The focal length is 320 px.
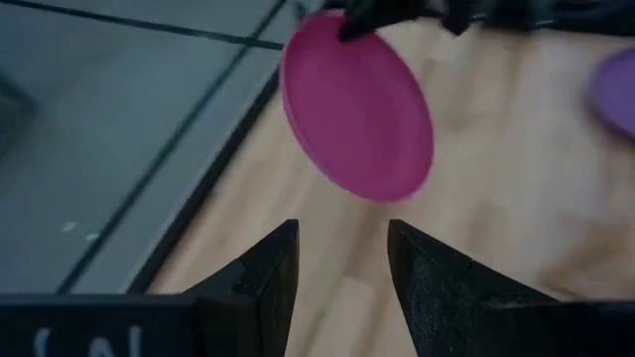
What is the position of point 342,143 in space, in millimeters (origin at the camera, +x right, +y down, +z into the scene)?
(22, -37, 310)

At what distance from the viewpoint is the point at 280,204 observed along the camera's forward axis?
1.610 feet

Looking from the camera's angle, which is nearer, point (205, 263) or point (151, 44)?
point (205, 263)

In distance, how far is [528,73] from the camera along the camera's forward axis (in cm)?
53.5

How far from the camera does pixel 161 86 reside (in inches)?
83.19

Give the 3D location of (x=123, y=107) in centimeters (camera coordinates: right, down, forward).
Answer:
(-126.9, -48.0, 206.5)

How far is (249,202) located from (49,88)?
2694 mm

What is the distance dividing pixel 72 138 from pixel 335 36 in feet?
7.457

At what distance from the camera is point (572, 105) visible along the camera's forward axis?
1.608 ft

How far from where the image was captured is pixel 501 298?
2.29 inches

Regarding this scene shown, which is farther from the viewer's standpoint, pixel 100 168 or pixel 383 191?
pixel 100 168

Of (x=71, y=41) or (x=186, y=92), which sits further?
(x=71, y=41)

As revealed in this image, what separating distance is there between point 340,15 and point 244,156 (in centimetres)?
29.3

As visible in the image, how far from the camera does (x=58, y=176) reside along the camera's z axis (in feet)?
6.032

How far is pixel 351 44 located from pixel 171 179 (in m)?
1.579

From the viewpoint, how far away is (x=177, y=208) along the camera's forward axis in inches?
19.71

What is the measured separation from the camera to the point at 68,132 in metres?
2.028

